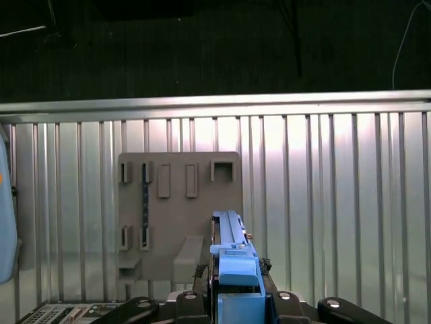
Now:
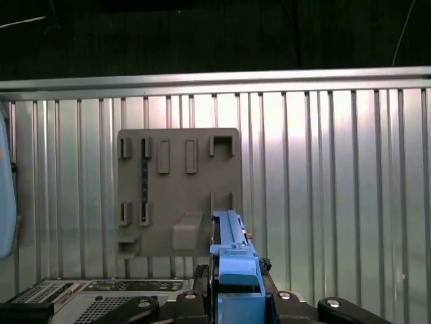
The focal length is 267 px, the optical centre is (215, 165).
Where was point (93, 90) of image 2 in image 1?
[94, 113]
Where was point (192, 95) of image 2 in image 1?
[192, 118]
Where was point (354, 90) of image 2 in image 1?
[355, 114]
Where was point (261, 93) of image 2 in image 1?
[262, 116]
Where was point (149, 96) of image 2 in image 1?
[150, 119]
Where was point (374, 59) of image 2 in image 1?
[374, 68]
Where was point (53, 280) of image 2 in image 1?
[54, 304]
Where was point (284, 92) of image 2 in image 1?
[285, 115]
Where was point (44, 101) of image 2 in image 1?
[44, 124]
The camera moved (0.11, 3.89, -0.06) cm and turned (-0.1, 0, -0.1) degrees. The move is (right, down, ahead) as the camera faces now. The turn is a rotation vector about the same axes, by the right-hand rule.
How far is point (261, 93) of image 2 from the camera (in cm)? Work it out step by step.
In image 1: (262, 116)
Lens distortion: small
Without the rotation = (262, 116) rotated by (0.1, 0, 0.1) degrees = (262, 116)
Disparity in y = 116 - 93 = 23 px
Pixels from centre = 116 - 165 = -49 px
Depth = (focal length × move down - pixels from centre × move ahead) / disparity = (267 × 3.89 - (-49) × (-0.06)) / 23 = (1038.63 - 2.94) / 23 = 1035.69 / 23 = 45.0 cm
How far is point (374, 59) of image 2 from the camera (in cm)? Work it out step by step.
In image 1: (374, 68)
Lens distortion: small
Without the rotation = (374, 68) rotated by (0.1, 0, 0.1) degrees = (374, 68)
Disparity in y = 68 - 59 = 9 px, too small to triangulate
Depth ≈ 124.8 cm
